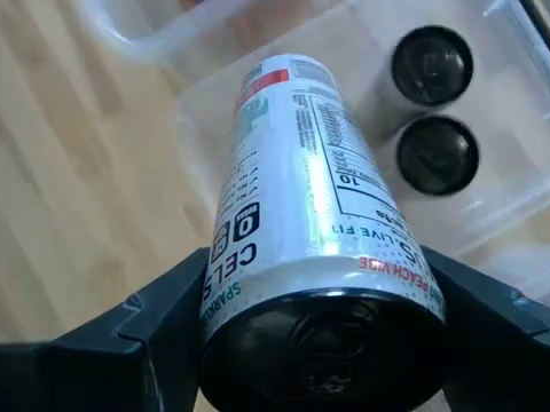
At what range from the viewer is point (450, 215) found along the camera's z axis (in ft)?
1.287

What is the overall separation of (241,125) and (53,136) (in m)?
0.386

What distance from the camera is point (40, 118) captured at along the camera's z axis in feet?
1.434

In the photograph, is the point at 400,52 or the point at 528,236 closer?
the point at 400,52

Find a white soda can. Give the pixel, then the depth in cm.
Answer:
[304,195], 9.1 cm

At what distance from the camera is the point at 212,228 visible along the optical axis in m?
0.414

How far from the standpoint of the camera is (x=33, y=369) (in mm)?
39

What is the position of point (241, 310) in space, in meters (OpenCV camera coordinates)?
(-0.006, 0.020, 0.073)

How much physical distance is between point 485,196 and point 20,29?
0.564m

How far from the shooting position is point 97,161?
1.407 ft

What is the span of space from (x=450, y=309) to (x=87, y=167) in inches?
17.14

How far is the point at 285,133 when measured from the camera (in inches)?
4.55

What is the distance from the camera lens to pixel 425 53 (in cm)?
24.8

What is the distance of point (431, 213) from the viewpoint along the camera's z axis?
1.293 feet

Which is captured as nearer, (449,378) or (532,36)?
(449,378)

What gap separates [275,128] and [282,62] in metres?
0.063

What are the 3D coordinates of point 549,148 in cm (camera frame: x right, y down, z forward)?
(29.3, -6.2, 38.5)

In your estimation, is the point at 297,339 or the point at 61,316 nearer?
the point at 297,339
